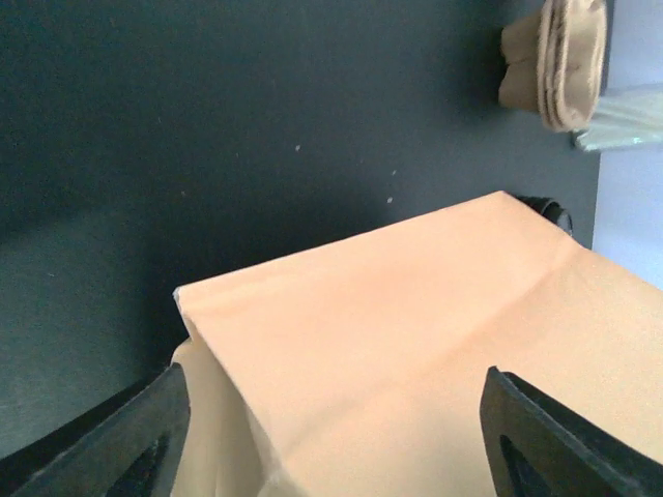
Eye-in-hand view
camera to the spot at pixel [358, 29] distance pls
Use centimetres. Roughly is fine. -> 21
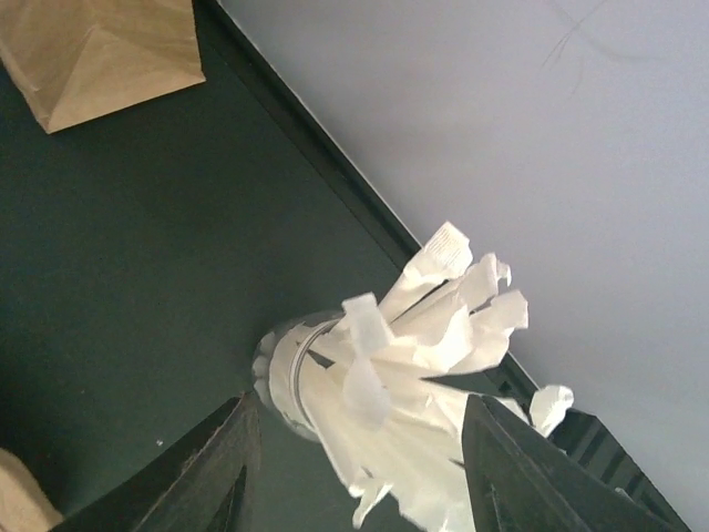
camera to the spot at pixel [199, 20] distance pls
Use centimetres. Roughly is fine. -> 36
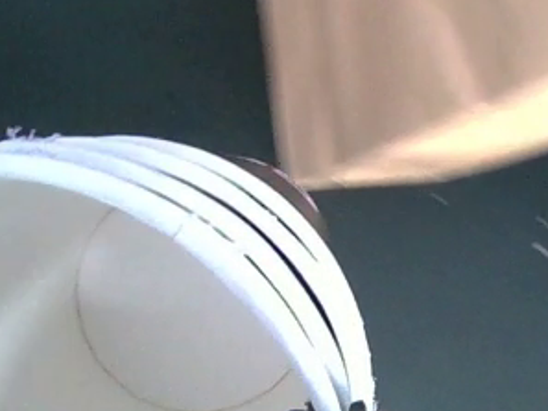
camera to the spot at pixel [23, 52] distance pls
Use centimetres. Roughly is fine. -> 37
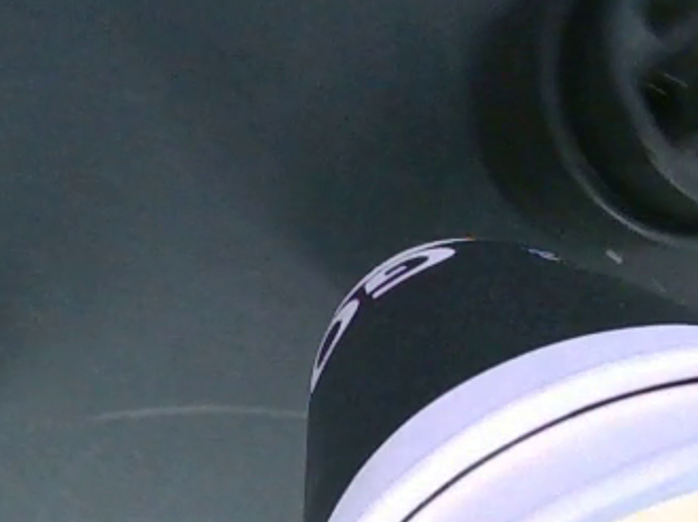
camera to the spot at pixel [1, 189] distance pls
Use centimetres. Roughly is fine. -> 23
